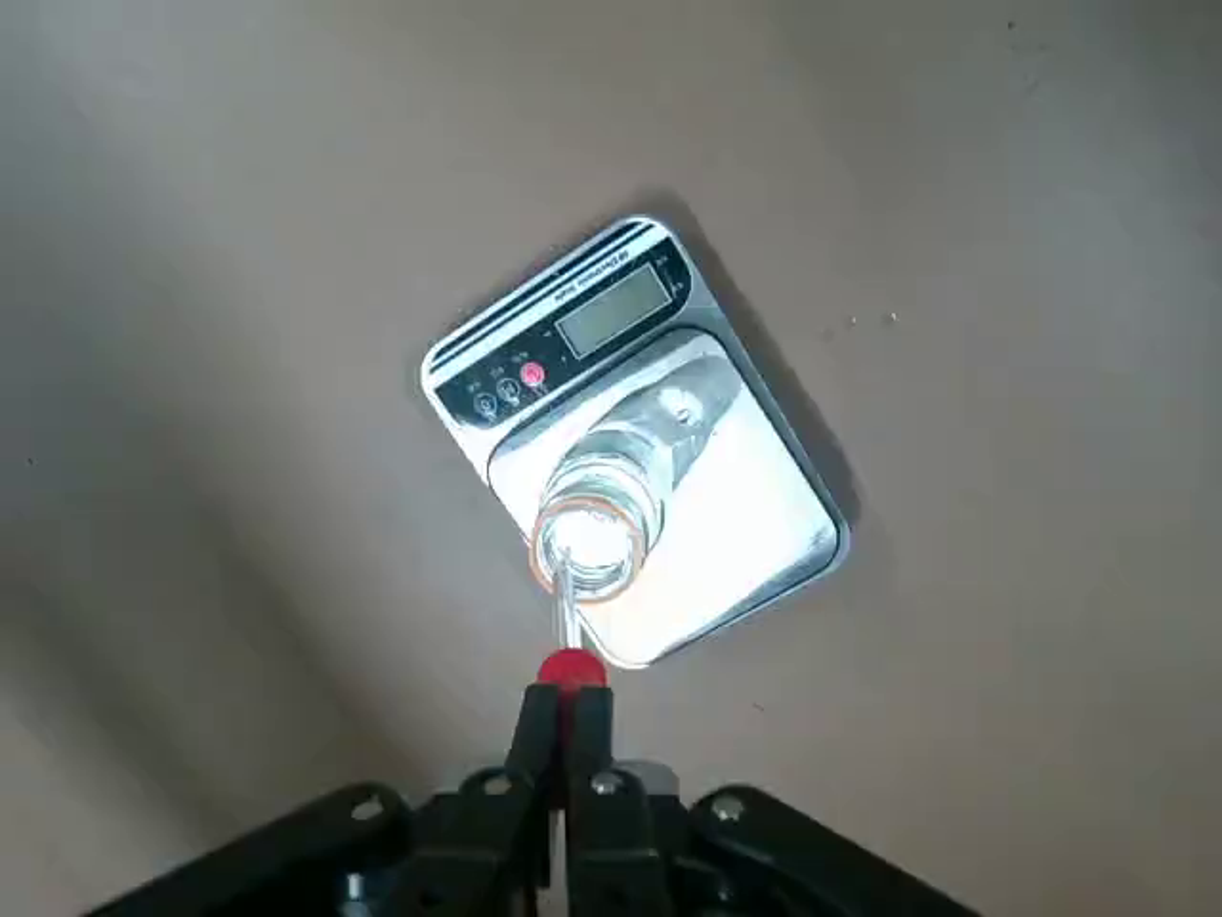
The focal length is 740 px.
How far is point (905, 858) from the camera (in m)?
0.44
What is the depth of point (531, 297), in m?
0.36
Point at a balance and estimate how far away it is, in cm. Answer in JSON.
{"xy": [613, 358], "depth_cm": 36.4}
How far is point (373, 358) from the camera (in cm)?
39.4
